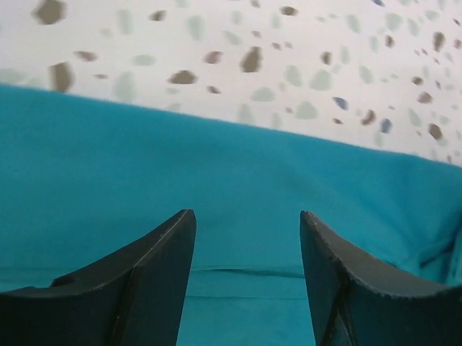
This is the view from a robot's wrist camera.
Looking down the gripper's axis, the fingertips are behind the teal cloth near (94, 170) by 52 millimeters.
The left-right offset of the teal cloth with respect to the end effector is 101 millimeters to the left.
